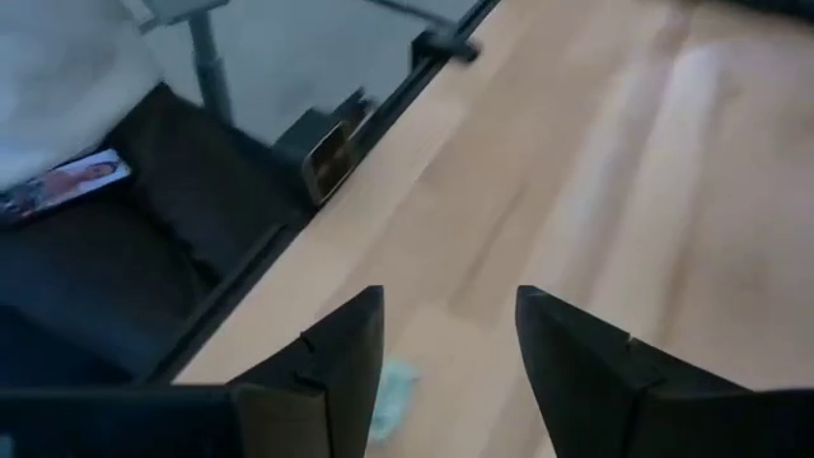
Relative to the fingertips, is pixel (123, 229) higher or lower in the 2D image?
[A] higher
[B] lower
[A] higher
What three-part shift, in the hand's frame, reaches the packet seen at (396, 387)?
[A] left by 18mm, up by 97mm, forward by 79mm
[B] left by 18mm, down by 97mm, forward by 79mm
[B] left by 18mm, down by 97mm, forward by 79mm
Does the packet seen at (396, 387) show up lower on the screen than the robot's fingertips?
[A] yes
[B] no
[A] yes
